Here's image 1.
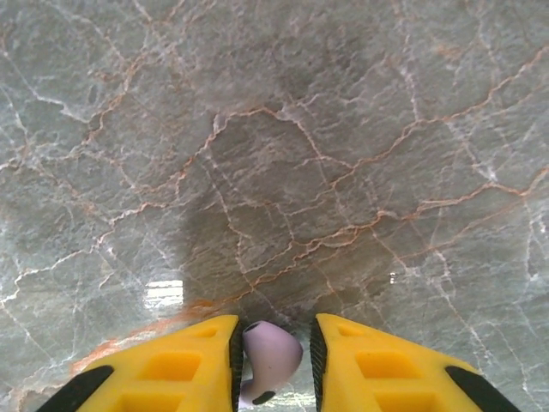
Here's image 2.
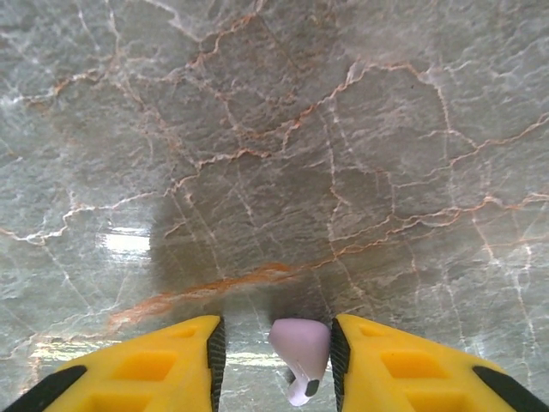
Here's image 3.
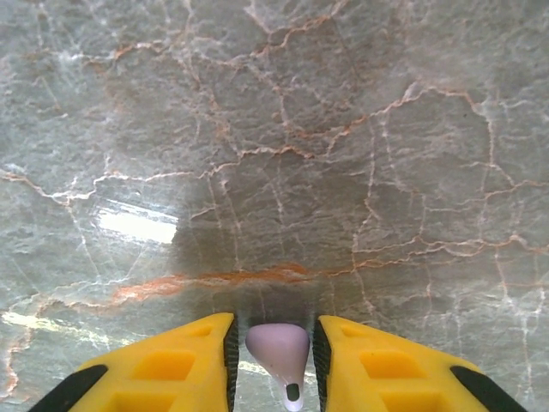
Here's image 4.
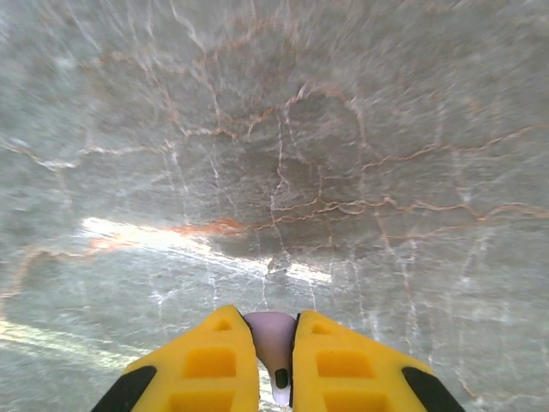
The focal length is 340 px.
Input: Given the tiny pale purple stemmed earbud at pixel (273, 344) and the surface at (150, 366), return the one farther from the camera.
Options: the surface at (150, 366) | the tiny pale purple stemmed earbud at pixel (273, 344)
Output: the tiny pale purple stemmed earbud at pixel (273, 344)
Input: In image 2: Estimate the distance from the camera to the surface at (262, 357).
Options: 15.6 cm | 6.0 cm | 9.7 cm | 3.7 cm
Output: 9.7 cm
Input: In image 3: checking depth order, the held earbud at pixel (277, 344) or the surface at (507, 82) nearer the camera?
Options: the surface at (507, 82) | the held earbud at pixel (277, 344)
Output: the surface at (507, 82)
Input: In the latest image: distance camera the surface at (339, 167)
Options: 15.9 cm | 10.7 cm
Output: 10.7 cm
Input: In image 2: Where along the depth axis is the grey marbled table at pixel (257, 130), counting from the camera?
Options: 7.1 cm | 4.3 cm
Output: 7.1 cm
